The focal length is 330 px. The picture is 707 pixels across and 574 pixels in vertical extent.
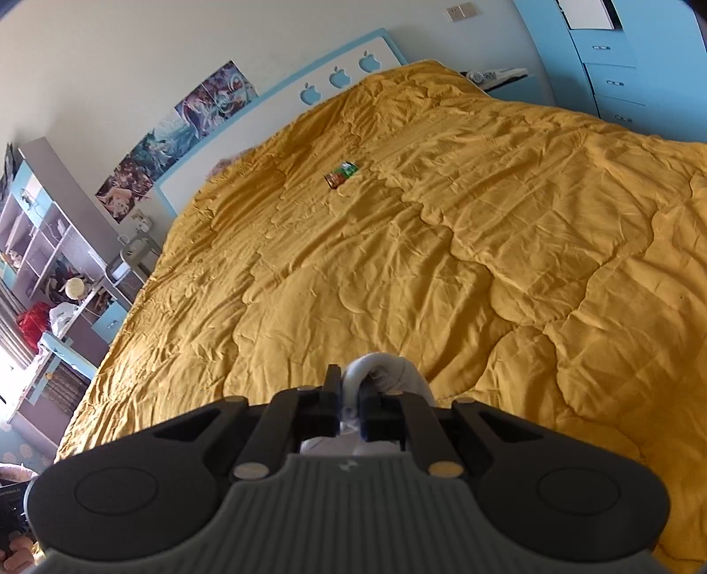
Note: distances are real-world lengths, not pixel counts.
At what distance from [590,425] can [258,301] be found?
1.637 feet

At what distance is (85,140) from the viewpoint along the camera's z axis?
1388 mm

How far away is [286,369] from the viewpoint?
35.2cm

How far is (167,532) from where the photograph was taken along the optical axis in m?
0.036

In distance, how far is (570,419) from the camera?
6.25 inches

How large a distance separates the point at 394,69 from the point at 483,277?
135.0cm

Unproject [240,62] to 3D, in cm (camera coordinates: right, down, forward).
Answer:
(-55.9, -119.3, 130.7)

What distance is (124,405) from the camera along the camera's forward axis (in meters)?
0.578

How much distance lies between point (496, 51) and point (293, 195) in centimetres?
139.7

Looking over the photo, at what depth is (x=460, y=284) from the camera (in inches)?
12.11

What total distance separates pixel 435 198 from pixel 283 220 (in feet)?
1.833

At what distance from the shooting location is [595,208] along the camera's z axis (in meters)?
0.267

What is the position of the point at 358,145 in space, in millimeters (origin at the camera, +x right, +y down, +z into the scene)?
(27, -544, 1098)

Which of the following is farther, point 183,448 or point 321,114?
point 321,114

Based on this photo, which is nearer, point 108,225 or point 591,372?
point 591,372

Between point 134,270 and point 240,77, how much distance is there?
1.149 metres

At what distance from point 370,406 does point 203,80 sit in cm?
187.4

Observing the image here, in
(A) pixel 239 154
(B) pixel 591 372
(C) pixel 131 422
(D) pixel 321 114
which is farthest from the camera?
(A) pixel 239 154

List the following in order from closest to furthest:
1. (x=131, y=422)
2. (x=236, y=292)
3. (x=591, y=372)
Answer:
(x=591, y=372) → (x=131, y=422) → (x=236, y=292)

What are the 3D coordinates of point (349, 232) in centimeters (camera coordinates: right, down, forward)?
(-0.2, -10.5, 52.7)

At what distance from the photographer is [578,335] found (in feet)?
0.637

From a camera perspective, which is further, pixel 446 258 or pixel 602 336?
pixel 446 258

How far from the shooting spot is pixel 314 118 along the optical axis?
1.231 m
